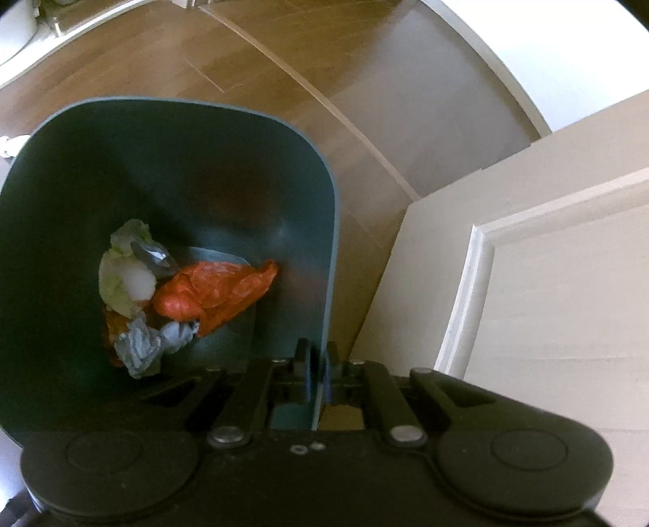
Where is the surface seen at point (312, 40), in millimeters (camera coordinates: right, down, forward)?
(-25, -588, 593)

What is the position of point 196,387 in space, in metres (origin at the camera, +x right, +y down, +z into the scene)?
(-0.034, 0.032, 0.071)

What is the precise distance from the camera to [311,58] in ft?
1.861

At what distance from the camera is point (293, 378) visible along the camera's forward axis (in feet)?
0.303

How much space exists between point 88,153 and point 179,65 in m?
0.455

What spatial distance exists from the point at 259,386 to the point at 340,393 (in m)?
0.030

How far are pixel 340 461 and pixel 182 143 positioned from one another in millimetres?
179

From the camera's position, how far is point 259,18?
551 millimetres

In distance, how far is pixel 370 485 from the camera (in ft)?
0.125

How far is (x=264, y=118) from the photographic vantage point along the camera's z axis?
140 millimetres

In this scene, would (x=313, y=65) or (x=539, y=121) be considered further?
(x=539, y=121)

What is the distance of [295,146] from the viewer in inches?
6.07

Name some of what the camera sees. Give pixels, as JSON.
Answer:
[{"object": "dark teal trash bin", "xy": [227, 170]}, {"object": "red plastic bag", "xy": [219, 293]}, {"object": "beige panelled door", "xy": [539, 283]}]

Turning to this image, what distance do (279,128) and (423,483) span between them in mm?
160

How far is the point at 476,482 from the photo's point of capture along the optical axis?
0.034 metres

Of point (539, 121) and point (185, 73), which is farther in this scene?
point (539, 121)

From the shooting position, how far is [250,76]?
489mm

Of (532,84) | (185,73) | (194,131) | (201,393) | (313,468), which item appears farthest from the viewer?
(532,84)
